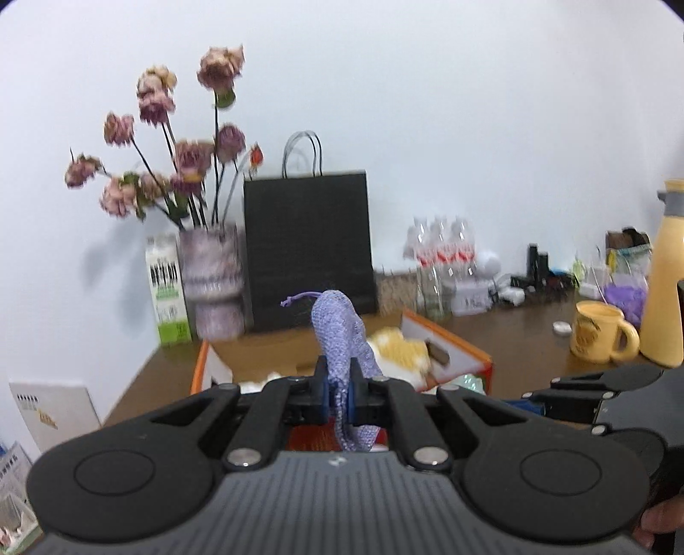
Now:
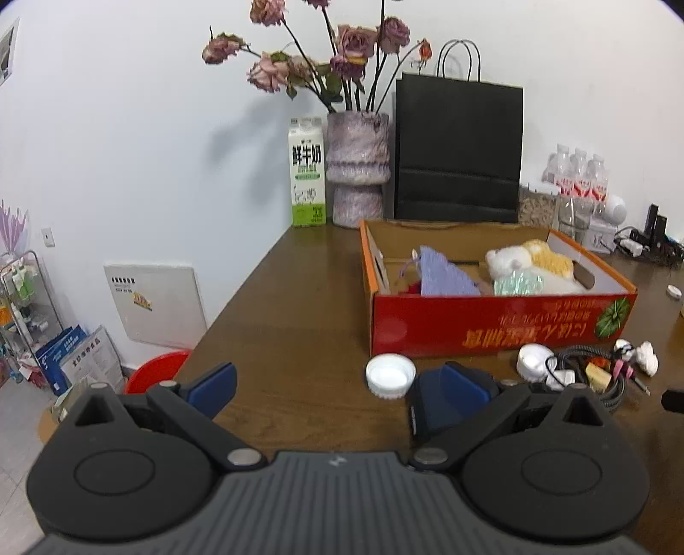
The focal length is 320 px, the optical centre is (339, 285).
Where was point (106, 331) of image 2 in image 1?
[22, 447]
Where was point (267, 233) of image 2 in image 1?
[145, 350]
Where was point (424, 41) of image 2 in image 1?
[255, 146]
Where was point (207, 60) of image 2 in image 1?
[69, 184]
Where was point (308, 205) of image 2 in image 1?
[172, 323]
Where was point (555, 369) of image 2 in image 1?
hidden
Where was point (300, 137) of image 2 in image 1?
[156, 257]
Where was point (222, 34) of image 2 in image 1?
[82, 156]
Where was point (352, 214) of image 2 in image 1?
[212, 328]
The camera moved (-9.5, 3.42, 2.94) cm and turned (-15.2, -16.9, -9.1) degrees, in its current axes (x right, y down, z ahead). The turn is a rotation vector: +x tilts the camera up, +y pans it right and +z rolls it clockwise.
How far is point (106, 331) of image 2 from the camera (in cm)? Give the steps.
In image 1: (22, 447)
Lens distortion: too large to triangulate
Depth: about 110.5 cm
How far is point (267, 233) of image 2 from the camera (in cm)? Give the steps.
In image 1: (145, 350)
Lens distortion: too large to triangulate
Depth: about 81.0 cm
